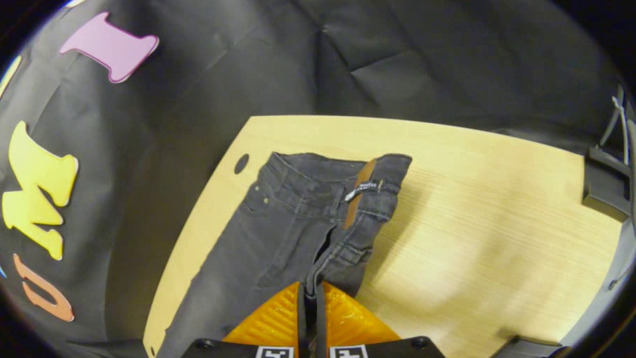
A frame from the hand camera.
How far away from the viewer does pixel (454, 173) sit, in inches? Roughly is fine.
7 in

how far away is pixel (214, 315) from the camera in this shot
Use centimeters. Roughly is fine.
27 cm

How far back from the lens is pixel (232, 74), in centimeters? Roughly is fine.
56 cm

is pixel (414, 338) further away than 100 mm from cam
no

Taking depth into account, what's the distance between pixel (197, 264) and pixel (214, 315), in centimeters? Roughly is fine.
17 cm

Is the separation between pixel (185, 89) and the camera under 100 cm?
yes

